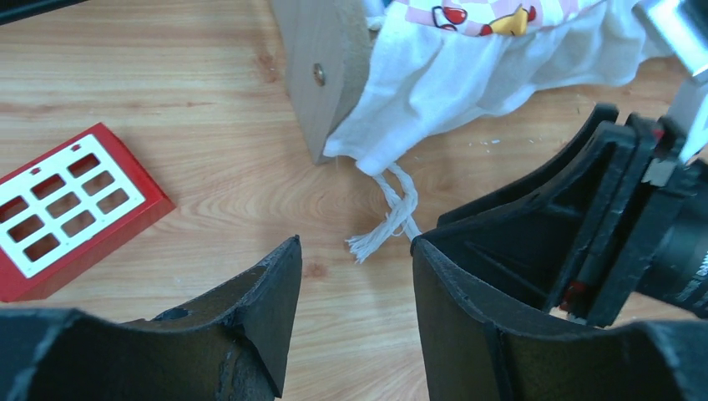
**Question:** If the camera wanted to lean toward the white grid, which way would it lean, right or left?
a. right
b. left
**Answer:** b. left

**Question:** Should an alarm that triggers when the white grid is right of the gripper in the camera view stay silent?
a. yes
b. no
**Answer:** a. yes

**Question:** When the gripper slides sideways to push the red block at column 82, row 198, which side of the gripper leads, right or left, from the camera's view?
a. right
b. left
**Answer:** b. left

